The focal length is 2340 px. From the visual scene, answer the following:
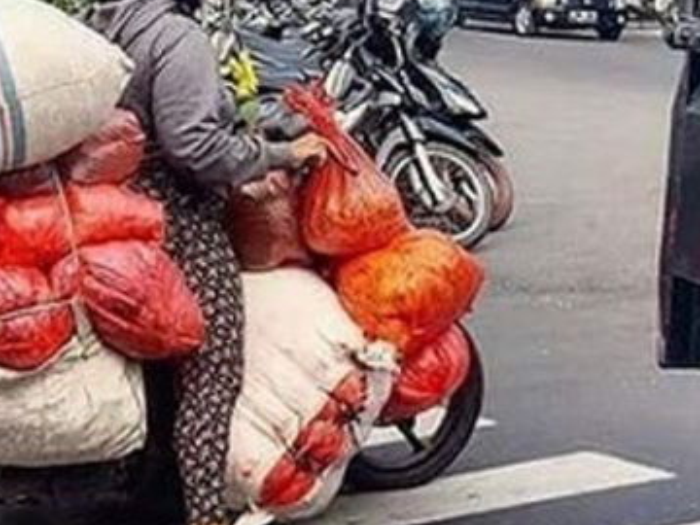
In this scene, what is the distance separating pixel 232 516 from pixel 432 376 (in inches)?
31.3

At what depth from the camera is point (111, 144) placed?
5.65 m

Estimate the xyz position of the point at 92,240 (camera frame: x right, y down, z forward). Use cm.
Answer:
(-62, -5, 561)

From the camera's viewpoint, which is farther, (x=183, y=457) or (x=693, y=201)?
(x=183, y=457)

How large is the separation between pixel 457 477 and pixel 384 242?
1.02 meters

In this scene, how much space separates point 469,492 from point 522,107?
1467cm

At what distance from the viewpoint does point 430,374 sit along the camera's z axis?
6.40m

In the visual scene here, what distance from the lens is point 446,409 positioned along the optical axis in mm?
6829

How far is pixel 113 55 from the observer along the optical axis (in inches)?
217

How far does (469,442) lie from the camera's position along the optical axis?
732 centimetres

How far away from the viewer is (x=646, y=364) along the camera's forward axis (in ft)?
29.3

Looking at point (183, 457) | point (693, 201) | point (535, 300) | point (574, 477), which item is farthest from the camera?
point (535, 300)

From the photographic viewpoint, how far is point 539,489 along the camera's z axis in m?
6.85

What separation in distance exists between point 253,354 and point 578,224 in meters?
7.13

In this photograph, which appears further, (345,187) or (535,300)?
(535,300)

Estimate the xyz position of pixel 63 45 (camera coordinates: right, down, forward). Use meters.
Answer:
(-0.67, -0.50, 5.43)

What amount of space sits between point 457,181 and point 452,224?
0.34 m

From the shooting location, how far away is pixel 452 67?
91.1 ft

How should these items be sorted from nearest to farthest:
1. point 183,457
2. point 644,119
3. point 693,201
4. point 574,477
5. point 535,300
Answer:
point 693,201, point 183,457, point 574,477, point 535,300, point 644,119

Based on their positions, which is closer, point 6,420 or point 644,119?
point 6,420

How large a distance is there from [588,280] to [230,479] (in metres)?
5.43

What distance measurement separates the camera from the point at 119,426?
574 centimetres

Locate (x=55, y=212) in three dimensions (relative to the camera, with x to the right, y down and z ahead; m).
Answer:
(-0.70, -0.12, 5.57)
